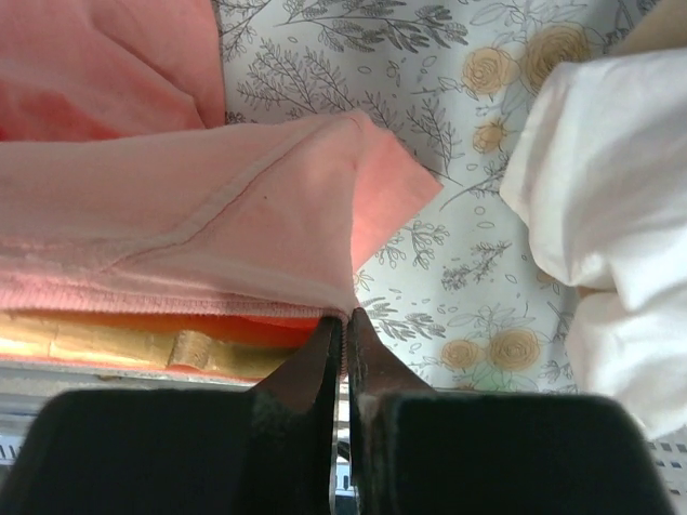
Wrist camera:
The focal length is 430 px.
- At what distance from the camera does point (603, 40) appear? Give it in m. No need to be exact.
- Maybe 0.25 m.
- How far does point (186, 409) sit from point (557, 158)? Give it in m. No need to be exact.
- Close to 0.20 m.
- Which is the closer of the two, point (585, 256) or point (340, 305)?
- Point (340, 305) is nearer the lens.
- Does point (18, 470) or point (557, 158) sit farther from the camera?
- I'd go with point (557, 158).
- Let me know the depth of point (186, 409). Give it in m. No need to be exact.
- The depth is 0.03 m.
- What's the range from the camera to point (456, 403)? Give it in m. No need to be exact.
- Close to 0.03 m.
